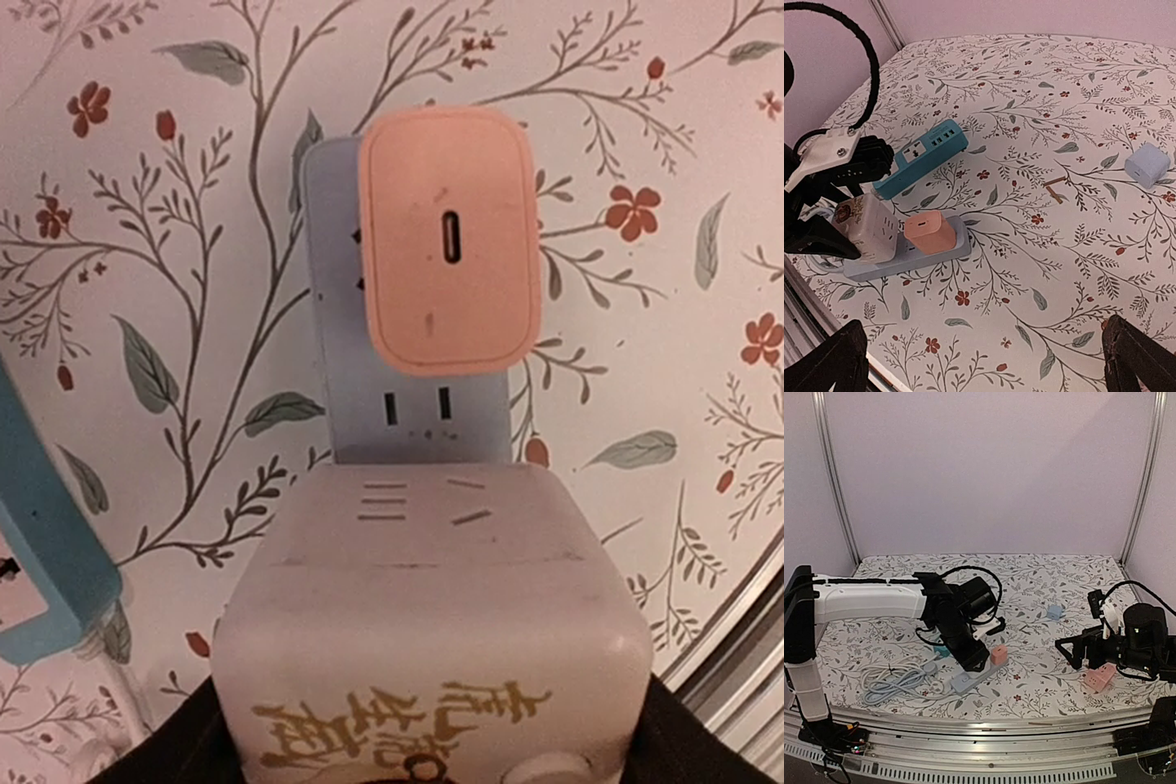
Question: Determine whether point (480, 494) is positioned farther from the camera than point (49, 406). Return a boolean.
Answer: false

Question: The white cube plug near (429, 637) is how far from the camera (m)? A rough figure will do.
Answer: I'd say 0.06 m.

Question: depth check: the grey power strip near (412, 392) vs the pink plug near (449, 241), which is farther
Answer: The grey power strip is more distant.

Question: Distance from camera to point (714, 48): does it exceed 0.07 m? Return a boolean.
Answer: true

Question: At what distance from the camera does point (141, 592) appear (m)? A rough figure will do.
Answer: About 0.17 m from the camera.

